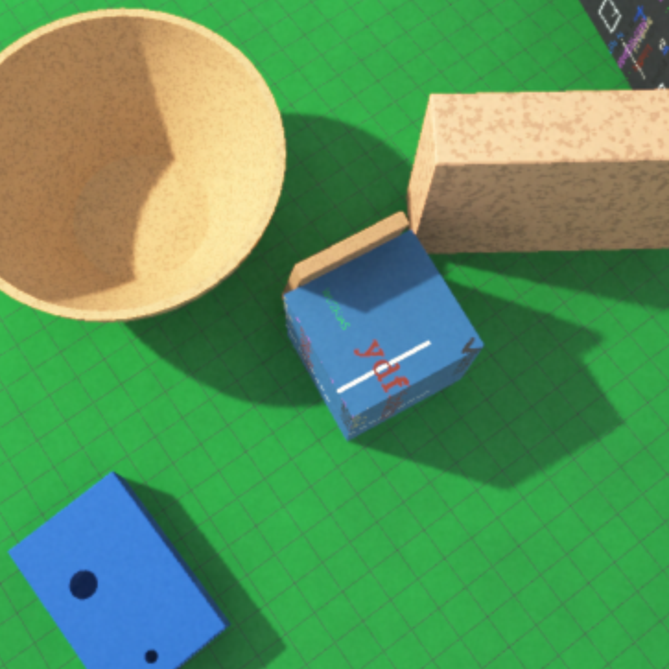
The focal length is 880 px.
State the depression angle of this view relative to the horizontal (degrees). 74
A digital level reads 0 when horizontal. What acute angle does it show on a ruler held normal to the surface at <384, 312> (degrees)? 90
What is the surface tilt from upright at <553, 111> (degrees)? 90
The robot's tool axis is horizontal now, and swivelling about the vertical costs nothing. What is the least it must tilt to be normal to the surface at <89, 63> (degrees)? 26
